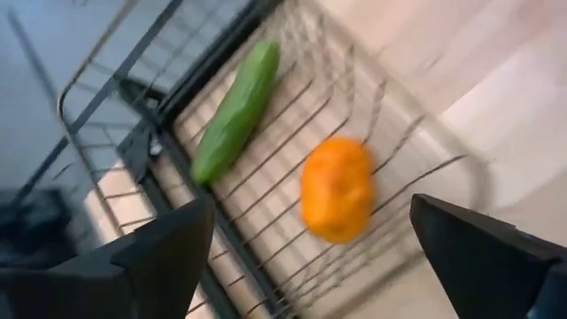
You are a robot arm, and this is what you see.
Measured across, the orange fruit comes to 6 cm.
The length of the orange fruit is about 9 cm.
